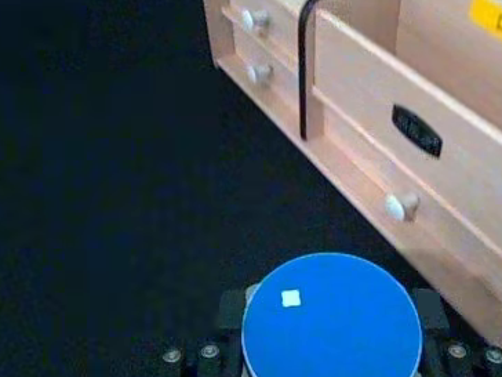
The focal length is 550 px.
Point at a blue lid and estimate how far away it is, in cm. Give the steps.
Position in the image: (315, 366)
Opposite edges: (243, 336), (421, 336)
Apparent size = 421 - 243 = 178 px
Actual size ~ 4.5 cm
Distance from the camera = focal length * actual size / apparent size = 550 * 4.5 / 178 = 13.9 cm
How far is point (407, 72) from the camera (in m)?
0.225
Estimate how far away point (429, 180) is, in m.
0.236
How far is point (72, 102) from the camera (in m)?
0.363
